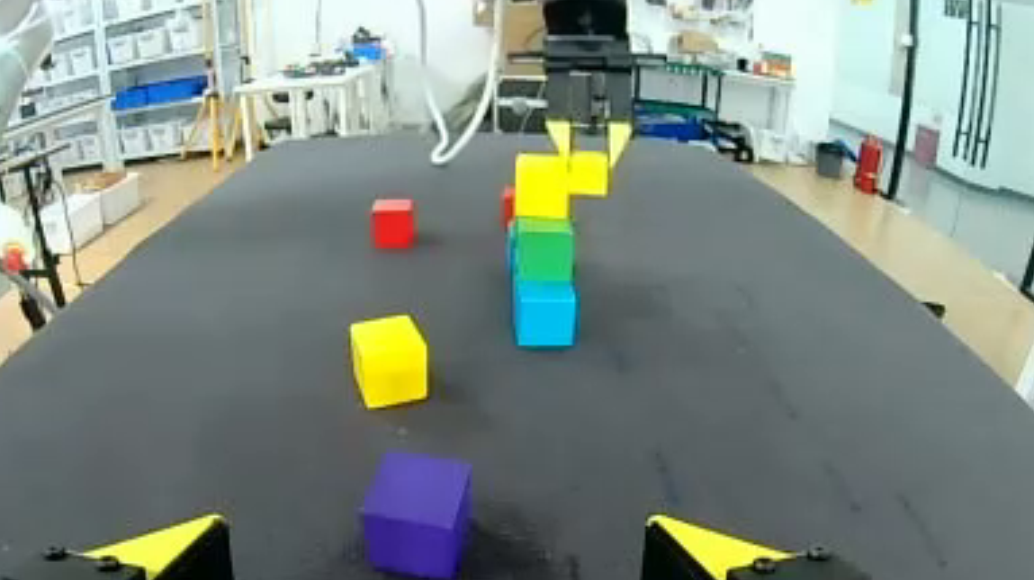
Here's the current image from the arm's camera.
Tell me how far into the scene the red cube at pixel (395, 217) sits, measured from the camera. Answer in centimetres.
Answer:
Roughly 42.8 cm.
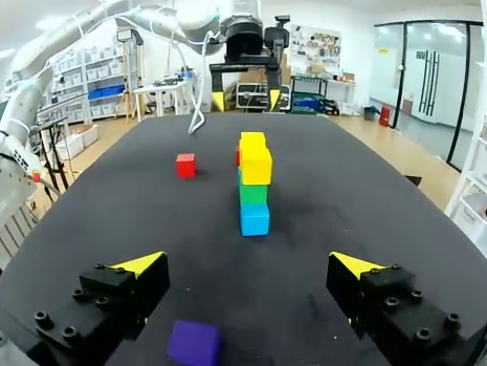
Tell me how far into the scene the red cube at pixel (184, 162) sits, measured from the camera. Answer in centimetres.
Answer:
Roughly 35.3 cm.
